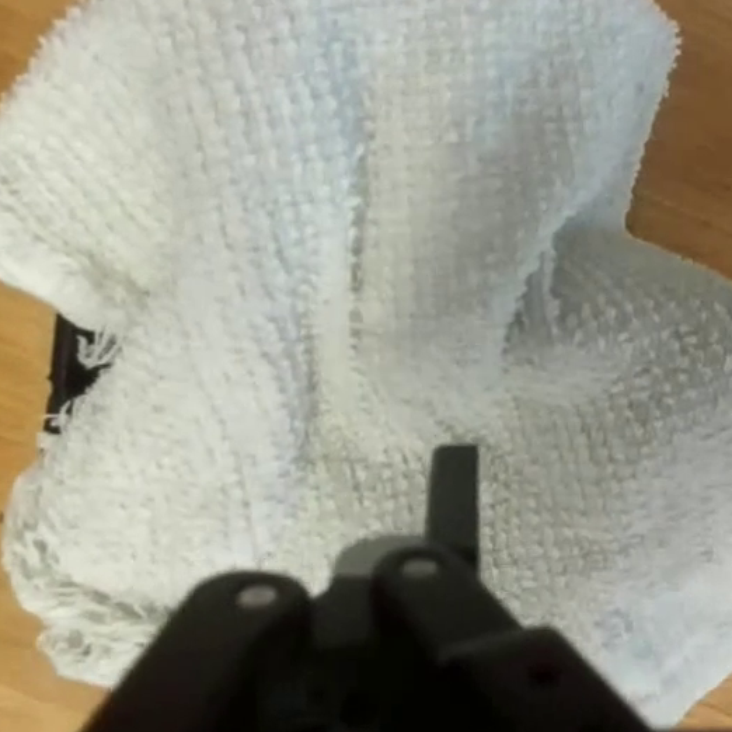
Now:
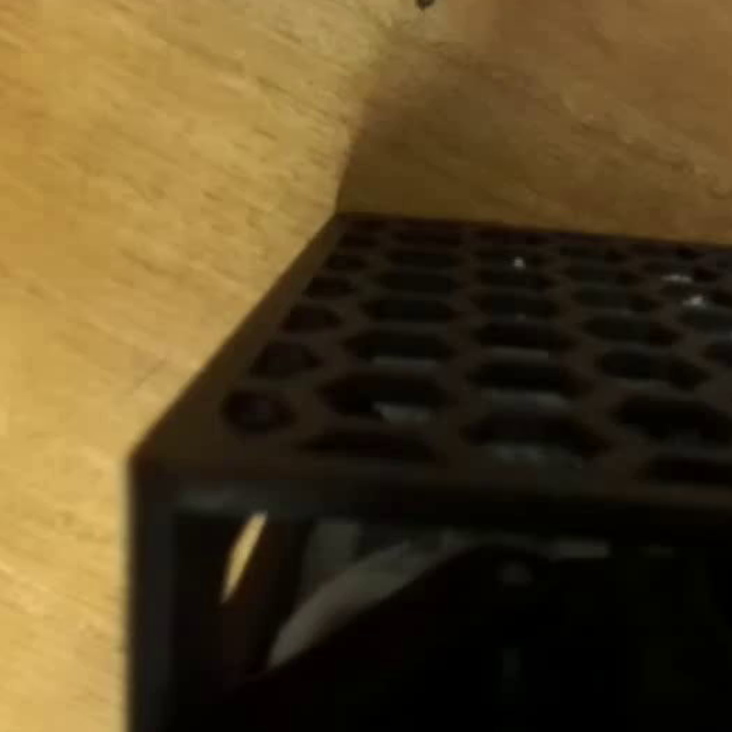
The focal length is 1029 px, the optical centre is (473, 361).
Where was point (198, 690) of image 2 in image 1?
on the gripper
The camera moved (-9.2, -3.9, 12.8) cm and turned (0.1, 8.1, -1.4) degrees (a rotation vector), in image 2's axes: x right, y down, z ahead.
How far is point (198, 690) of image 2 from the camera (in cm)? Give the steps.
Match in image 1: it moves with the camera, so can't triangulate
Depth ≈ 9.9 cm
